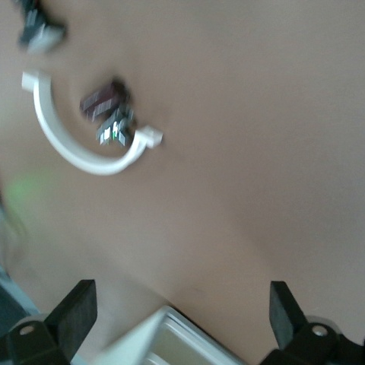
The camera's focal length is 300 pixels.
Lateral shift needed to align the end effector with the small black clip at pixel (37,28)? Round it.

left by 17 cm

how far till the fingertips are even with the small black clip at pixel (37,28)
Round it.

roughly 18 cm

